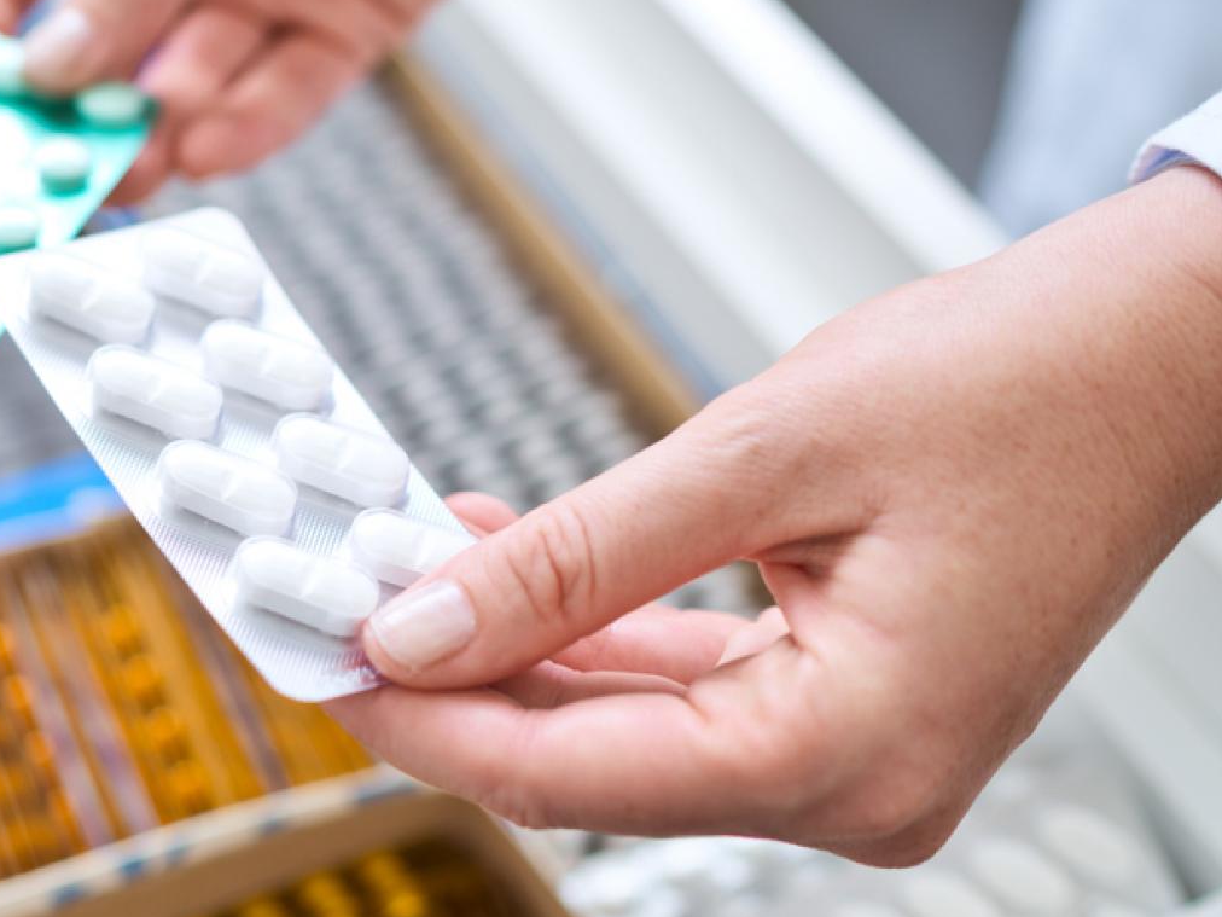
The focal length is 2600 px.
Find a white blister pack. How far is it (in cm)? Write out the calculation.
Pixel: (228, 439)
Endpoints: (74, 241), (378, 680)
Size in pixels = √((378 − 74)² + (680 − 241)²) = 534 px
Physical size ≈ 8.3 cm
Depth = focal length × physical size ÷ size in pixels = 2600 × 8.3 ÷ 534 = 40.4 cm
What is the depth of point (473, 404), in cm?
57.9
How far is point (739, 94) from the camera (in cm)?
57.3
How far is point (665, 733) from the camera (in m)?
0.367
